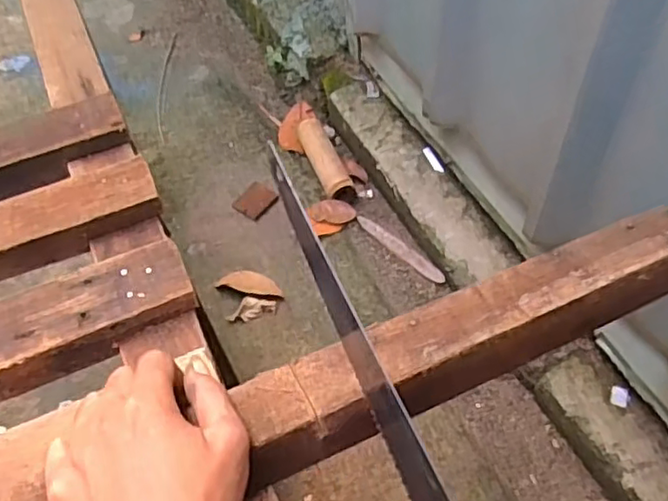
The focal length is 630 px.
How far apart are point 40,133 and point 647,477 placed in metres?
0.745

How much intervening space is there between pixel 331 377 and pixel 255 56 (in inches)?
44.79

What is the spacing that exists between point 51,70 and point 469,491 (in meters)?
0.686

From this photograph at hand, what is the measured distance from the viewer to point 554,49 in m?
0.650

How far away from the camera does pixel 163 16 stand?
1.498 meters

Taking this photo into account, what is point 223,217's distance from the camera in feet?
3.559

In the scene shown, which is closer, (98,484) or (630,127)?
(98,484)

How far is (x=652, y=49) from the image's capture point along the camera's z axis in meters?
0.548

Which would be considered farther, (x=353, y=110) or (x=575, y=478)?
(x=353, y=110)

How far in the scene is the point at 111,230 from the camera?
524mm

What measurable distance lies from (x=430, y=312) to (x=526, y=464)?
0.510 metres

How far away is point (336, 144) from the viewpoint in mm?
1180

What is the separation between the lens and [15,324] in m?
0.449

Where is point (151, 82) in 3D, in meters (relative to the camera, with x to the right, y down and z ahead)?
(-0.383, -0.353, 1.333)

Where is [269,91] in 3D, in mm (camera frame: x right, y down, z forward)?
(-136, -332, 1328)

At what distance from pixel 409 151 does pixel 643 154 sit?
0.480 metres

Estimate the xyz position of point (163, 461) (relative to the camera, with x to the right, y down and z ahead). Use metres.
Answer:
(-0.083, 0.103, 0.311)

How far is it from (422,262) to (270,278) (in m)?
0.240

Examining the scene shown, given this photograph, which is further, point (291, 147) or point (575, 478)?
point (291, 147)

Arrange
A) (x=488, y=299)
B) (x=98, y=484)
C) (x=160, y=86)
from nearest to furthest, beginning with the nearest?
(x=98, y=484), (x=488, y=299), (x=160, y=86)

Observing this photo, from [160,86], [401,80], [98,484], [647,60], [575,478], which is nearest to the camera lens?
[98,484]

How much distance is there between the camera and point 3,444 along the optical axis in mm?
394

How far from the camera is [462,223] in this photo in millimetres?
966
